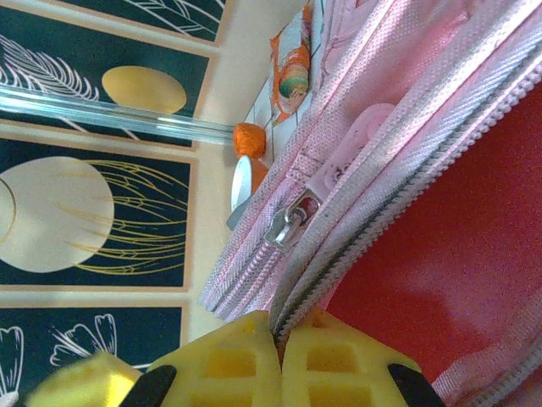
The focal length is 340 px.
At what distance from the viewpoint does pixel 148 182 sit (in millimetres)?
796

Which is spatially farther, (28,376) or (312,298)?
(28,376)

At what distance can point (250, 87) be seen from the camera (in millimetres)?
741

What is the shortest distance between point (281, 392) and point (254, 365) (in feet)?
0.036

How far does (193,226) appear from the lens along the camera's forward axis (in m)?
0.800

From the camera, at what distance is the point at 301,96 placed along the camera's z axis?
474 millimetres

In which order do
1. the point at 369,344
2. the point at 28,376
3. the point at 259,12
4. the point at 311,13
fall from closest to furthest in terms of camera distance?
the point at 369,344
the point at 311,13
the point at 259,12
the point at 28,376

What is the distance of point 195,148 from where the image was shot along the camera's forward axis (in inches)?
34.18

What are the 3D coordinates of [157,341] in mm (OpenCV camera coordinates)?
(-239, 282, 699)

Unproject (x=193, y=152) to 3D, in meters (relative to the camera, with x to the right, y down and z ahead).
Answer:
(-0.199, -0.141, 0.864)

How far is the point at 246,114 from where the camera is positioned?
83.5 cm

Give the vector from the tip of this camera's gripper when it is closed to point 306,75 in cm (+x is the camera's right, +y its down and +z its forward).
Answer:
(4.7, -21.6, 36.9)

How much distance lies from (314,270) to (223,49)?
655 millimetres

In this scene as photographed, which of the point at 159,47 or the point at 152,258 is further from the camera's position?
the point at 152,258

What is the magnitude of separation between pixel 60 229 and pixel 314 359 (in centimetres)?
77.7

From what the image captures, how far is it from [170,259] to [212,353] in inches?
28.62

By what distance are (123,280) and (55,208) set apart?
0.211 metres

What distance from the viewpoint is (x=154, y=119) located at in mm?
826

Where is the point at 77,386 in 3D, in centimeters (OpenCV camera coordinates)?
(-9.6, 8.9, 16.5)

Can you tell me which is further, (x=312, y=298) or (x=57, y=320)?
(x=57, y=320)

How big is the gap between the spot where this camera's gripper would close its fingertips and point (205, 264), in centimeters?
71.2

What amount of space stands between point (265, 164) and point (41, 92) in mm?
545

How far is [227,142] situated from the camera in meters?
0.897

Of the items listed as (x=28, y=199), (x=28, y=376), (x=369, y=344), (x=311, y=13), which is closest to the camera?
(x=369, y=344)

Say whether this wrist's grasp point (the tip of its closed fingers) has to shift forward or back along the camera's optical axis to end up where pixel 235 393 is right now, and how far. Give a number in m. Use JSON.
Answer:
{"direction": "back", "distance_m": 0.035}

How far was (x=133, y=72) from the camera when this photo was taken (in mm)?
693

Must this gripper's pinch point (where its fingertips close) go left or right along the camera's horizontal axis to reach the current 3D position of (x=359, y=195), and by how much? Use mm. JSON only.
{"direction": "right", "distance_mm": 17}
